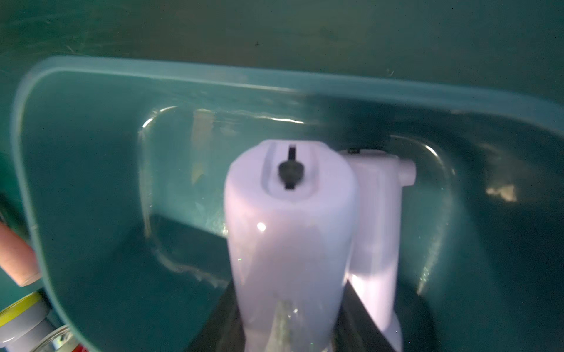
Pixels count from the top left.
The distance from the held flashlight at (290, 243) to point (485, 304) is 10cm.
The distance between the camera and point (414, 323) comes out to 12cm.
Taking depth into account, point (260, 326) and point (48, 193) are 14cm apart.
Going straight from point (74, 247) to point (191, 108) covers 11cm.
The z-distance from the camera to point (260, 326) is 7cm.
